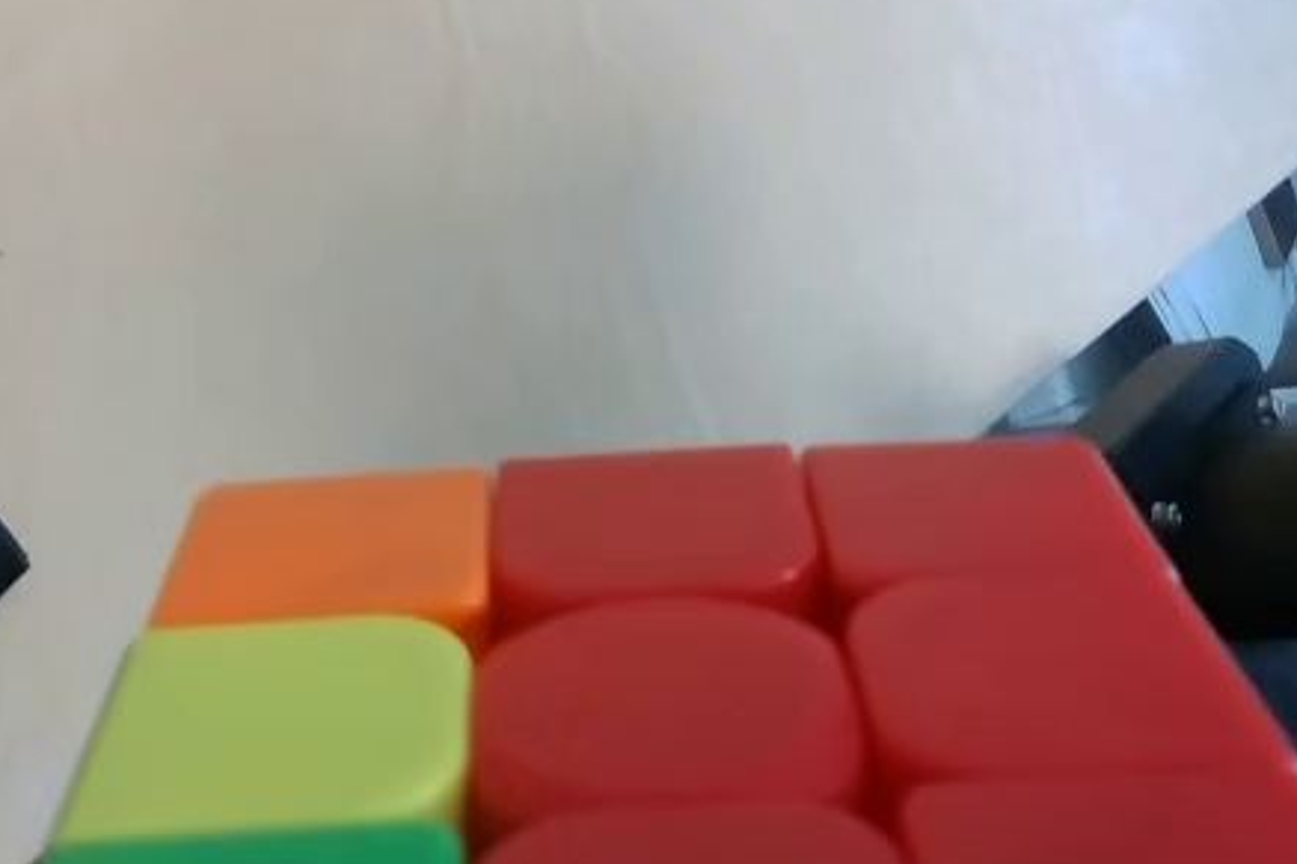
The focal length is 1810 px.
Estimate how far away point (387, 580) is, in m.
0.105
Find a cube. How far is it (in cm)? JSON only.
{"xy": [336, 720], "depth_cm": 9.0}
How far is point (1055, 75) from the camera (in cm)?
62.1
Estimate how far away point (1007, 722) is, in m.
0.088
